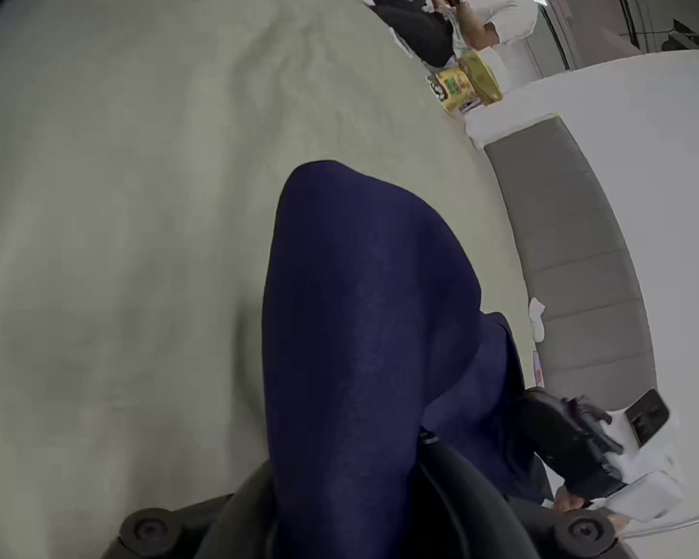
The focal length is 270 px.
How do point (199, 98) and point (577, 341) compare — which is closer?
point (199, 98)

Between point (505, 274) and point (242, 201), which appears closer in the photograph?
point (242, 201)

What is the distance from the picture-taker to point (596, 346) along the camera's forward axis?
543 millimetres

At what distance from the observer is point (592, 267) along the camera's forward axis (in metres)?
0.609

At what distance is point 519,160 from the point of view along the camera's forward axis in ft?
2.878

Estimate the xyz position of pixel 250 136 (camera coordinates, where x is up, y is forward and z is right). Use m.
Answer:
(0.087, 0.146, -0.060)

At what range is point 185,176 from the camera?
0.370 ft

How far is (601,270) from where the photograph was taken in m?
0.585

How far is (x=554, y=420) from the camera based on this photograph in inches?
5.46

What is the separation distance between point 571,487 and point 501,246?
566 mm

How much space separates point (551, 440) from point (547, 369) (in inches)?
26.77

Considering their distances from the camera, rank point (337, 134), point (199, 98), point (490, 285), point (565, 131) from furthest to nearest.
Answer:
point (565, 131) → point (490, 285) → point (337, 134) → point (199, 98)

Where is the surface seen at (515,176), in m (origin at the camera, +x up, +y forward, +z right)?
(0.411, 0.877, 0.620)

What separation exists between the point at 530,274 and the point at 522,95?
1107 mm

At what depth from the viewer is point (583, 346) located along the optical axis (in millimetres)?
572

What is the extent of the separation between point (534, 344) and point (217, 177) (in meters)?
0.828

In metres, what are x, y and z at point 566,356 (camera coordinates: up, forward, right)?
(-0.209, 0.604, 0.629)

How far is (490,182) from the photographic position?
76.9 cm

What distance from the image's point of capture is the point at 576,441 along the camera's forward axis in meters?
0.122

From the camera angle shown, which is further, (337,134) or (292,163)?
(337,134)

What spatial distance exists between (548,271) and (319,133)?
83.5 centimetres

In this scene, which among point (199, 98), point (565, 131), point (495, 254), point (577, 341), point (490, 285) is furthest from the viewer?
point (565, 131)

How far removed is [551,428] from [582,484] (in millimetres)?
52
